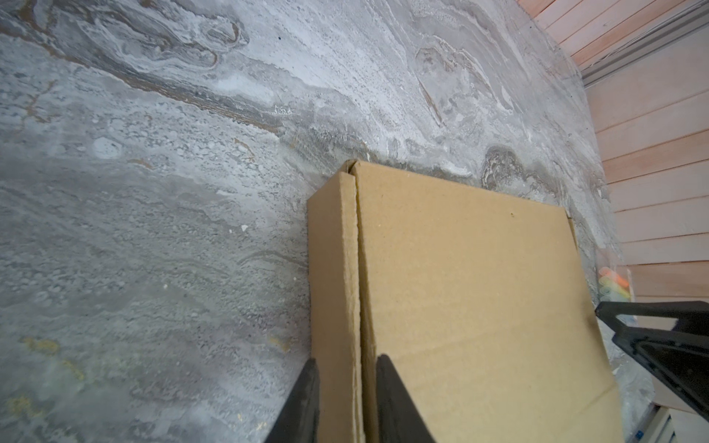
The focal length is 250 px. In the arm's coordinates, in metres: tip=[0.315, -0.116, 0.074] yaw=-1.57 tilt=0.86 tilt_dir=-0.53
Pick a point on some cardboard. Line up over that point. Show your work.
Cardboard: at (476, 308)
Where the gripper would land: (290, 345)
Offset right in the image ~ 0.100 m
Offset up in the image ~ 0.018 m
Image right, in the arm's axes = (cos(yaw), sin(yaw)) = (cos(-1.57), sin(-1.57)) = (0.001, -1.000)
Image up, in the arm's axes = (-sin(yaw), cos(yaw)) = (1.000, 0.001)
Move = offset right * image right + offset up * image up = 0.100 * (0.001, -1.000) + 0.018 * (1.000, 0.001) = (0.018, -0.100) m
New position = tip + move = (0.315, -0.116) + (0.018, -0.100) = (0.333, -0.216) m
Length of the move = sqrt(0.018**2 + (-0.100)**2) = 0.102 m
Already lined up (within 0.02 m)? 0.102 >= 0.02, so no
